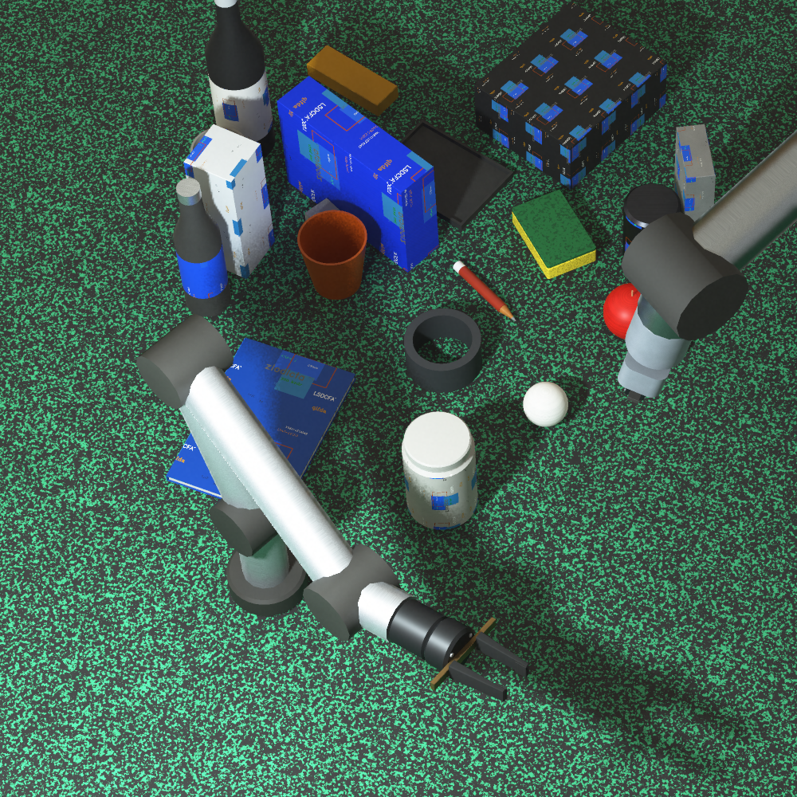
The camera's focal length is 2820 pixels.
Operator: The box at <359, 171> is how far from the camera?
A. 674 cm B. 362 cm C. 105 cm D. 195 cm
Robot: B. 362 cm
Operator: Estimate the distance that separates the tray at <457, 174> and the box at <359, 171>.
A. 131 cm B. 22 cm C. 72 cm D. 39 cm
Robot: B. 22 cm
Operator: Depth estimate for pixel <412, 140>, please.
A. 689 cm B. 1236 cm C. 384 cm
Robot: C. 384 cm
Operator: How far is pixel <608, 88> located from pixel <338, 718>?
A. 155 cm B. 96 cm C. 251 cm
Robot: B. 96 cm
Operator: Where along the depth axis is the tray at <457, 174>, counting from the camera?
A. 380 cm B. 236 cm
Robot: A. 380 cm
